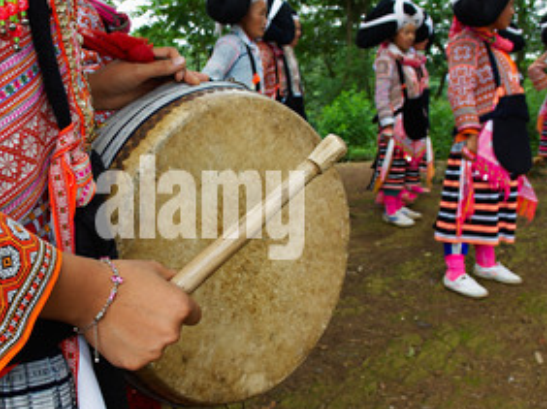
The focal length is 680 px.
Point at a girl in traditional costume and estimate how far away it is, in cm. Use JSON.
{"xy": [482, 130], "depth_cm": 271.8}
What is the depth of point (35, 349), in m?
0.771
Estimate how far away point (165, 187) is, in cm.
98.0
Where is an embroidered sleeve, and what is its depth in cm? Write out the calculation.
Pixel: (464, 84)
Endpoints: (460, 37), (466, 130)
Size in pixels = sqrt((466 - 460)^2 + (130 - 37)^2) = 93 px
Physical size ≈ 36.9 cm
Depth = focal length * physical size / size in pixels = 680 * 36.9 / 93 = 269.8 cm
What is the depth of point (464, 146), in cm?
276.0
